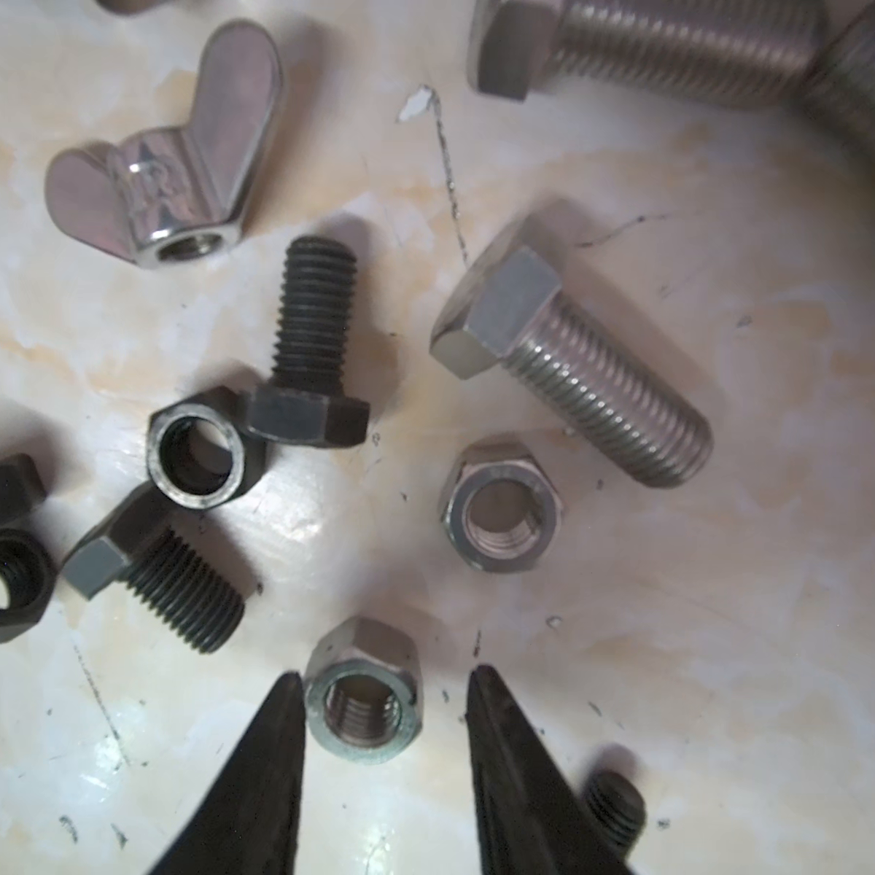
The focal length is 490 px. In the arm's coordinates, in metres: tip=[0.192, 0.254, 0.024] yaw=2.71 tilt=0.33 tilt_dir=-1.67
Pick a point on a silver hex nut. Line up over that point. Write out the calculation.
Silver hex nut: pixel (366, 695)
Where the gripper would land: (396, 687)
Gap right in the image ≈ -0.007 m
Gap up in the image ≈ -0.008 m
Image right, in the arm's axes = (cos(yaw), sin(yaw)) = (cos(2.71), sin(2.71)) = (-0.908, 0.418)
Image up, in the arm's axes = (-sin(yaw), cos(yaw)) = (-0.418, -0.908)
Move = gap right * image right + gap up * image up = -0.007 * (-0.908, 0.418) + (-0.008) * (-0.418, -0.908) = (0.010, 0.004) m
Target = tip + move = (0.192, 0.254) + (0.010, 0.004) = (0.202, 0.258) m
Distance to move = sqrt(0.010^2 + 0.004^2) = 0.011 m
Lined up before moving (within 0.02 m)? 0.011 < 0.02, so yes
